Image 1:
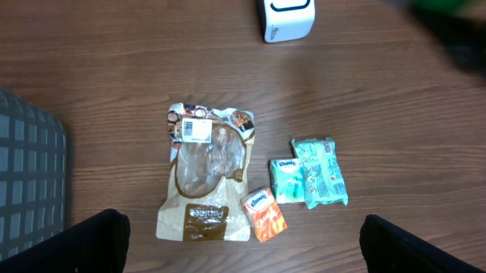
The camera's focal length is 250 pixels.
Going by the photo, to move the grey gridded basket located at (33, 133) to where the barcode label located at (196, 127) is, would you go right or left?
right
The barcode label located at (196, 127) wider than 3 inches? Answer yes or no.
no
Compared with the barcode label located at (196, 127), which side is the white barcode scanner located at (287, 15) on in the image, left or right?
right
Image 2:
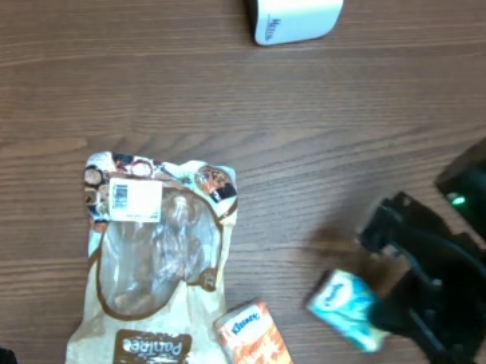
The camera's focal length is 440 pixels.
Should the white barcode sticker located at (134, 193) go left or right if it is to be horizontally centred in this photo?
right
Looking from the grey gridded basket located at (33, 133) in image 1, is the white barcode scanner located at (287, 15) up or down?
up
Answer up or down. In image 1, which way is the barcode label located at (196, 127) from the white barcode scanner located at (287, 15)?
down
